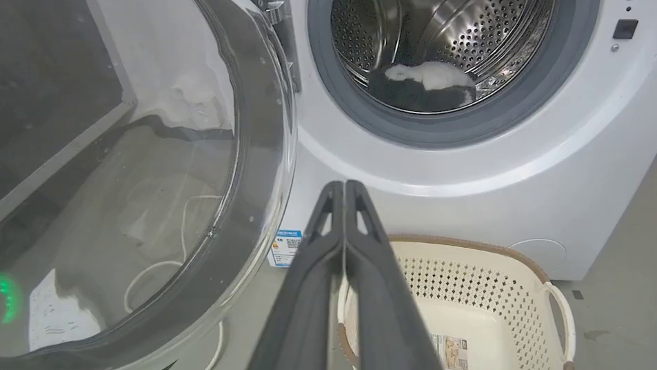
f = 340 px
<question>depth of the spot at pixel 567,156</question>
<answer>Maybe 45.0 cm.</answer>
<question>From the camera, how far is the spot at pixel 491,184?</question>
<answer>50.6 cm, roughly.</answer>
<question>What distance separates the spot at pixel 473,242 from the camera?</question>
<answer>Depth: 55.3 cm.</answer>
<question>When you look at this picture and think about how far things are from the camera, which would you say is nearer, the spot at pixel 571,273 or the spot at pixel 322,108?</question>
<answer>The spot at pixel 322,108.</answer>
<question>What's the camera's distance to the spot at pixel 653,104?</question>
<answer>38.3 cm, roughly.</answer>
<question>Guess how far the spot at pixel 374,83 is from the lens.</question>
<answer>59.9 cm.</answer>
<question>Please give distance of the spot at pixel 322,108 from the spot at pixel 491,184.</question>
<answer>It comes to 28.4 cm.</answer>
